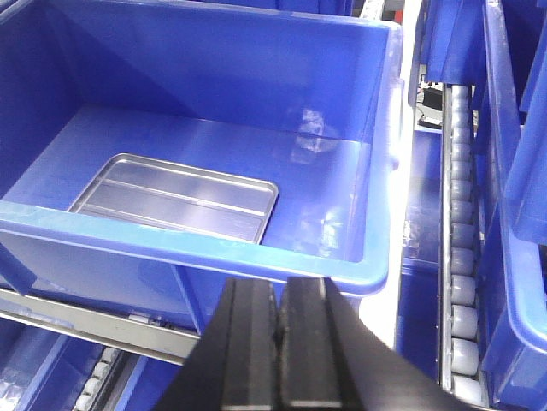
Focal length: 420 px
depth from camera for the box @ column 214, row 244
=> 28.0 centimetres.
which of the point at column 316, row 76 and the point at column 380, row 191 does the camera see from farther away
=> The point at column 316, row 76.
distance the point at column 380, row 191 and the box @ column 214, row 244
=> 12.6 centimetres.
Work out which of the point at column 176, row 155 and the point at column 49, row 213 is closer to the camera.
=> The point at column 49, row 213.
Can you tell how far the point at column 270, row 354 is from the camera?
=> 8.4 centimetres.
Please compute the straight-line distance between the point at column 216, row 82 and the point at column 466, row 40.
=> 37.0 centimetres.
